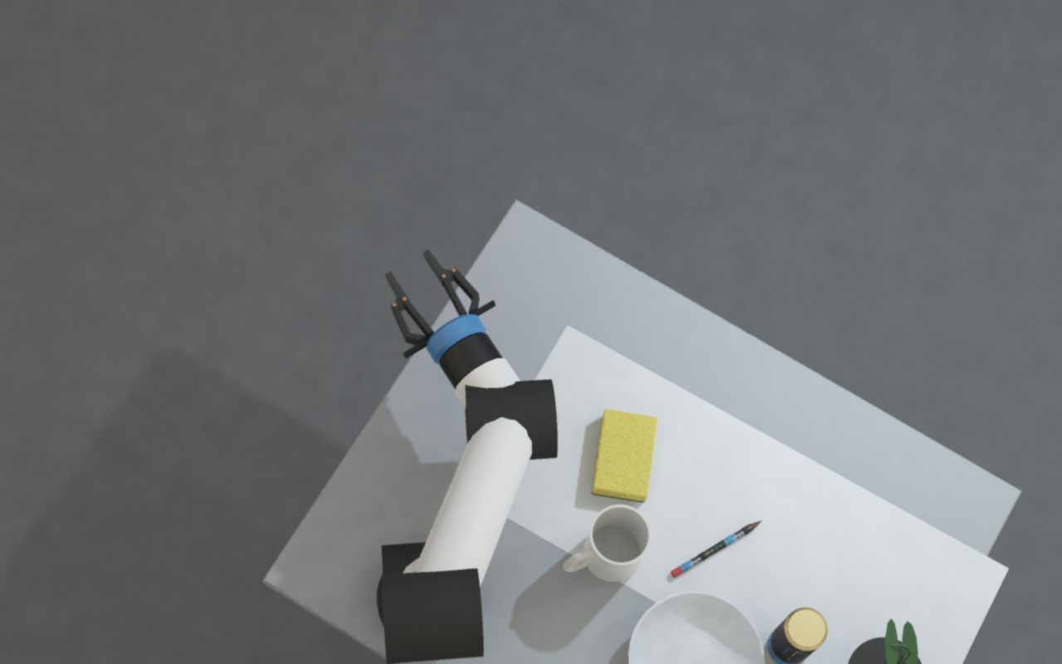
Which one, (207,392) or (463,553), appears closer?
(463,553)

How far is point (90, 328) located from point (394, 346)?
51.6 centimetres

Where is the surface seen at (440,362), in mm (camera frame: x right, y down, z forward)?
(-114, 38, 2367)

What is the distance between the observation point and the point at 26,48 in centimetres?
336.5

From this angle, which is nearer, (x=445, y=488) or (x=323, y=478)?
(x=445, y=488)

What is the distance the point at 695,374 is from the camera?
2528 millimetres

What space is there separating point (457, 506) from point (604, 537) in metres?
0.319

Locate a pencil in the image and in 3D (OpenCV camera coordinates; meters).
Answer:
(713, 549), at (0.236, 0.282, 2.440)

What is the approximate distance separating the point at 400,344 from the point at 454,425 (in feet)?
2.454

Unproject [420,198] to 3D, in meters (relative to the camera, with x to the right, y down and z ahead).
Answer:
(-0.194, -0.233, 3.308)

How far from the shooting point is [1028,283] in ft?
10.868

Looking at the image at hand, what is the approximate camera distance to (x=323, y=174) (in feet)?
10.873

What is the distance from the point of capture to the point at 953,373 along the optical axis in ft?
10.667

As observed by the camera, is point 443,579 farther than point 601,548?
No

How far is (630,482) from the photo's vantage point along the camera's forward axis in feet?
8.012

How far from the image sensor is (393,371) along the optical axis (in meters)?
3.203

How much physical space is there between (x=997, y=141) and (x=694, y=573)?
1322mm

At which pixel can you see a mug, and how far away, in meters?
[614, 544], 2.442 meters

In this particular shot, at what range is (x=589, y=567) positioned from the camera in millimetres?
2425
